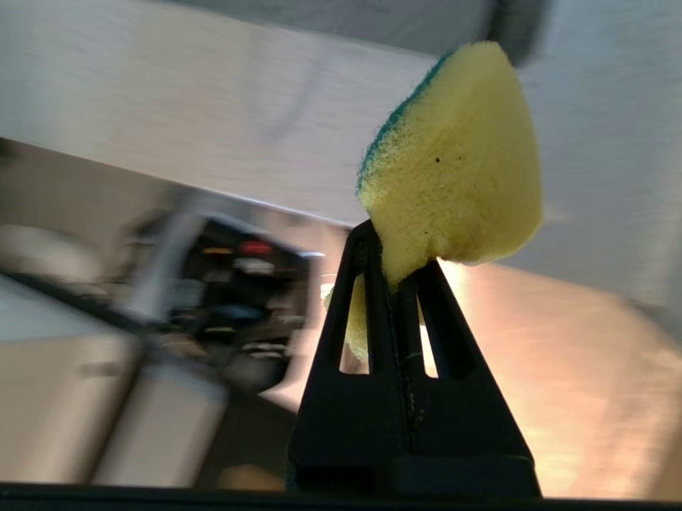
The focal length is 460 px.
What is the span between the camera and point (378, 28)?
0.817ft

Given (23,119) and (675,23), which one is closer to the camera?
(675,23)

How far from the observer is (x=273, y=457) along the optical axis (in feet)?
1.048

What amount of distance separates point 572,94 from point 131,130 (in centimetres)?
25.4

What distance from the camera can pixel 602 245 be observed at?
0.832 ft

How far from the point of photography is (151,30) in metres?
0.268

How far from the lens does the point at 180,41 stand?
10.49 inches

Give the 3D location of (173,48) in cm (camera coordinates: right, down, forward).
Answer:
(-9.8, -12.1, 26.8)

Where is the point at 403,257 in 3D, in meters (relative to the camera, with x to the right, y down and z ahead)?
(0.016, 0.001, 0.119)

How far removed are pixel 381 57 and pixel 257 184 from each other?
10.1cm

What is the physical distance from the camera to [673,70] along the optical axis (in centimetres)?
23.4

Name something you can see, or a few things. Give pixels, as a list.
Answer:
- sponge (455, 163)

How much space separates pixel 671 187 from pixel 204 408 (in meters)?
0.321

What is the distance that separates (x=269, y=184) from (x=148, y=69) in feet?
0.330

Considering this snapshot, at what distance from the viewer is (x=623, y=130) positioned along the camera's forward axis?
0.241 metres

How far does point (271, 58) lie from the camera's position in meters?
0.260
